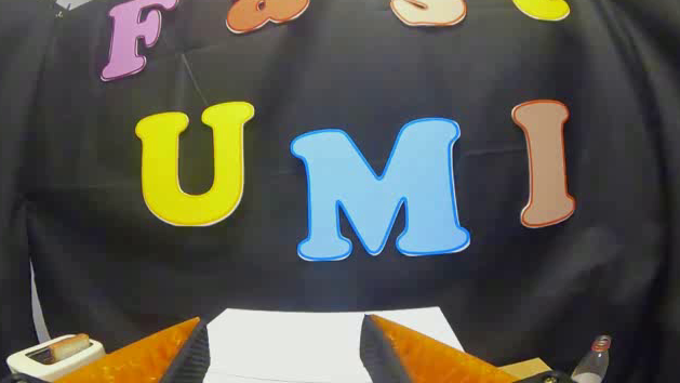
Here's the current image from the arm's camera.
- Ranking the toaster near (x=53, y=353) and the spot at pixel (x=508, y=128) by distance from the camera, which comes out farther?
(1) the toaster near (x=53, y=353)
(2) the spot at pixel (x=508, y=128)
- 2
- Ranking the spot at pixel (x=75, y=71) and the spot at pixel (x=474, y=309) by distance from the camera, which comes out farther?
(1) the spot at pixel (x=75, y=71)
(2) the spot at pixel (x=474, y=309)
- 1
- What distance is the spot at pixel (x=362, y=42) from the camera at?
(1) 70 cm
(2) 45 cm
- 1
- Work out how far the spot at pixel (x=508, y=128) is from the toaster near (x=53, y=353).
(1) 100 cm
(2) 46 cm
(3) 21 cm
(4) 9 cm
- 1
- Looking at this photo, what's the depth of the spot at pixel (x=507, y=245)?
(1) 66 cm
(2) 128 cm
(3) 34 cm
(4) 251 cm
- 1
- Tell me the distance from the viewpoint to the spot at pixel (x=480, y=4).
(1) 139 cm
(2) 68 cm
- 2
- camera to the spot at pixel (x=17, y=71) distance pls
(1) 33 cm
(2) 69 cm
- 2
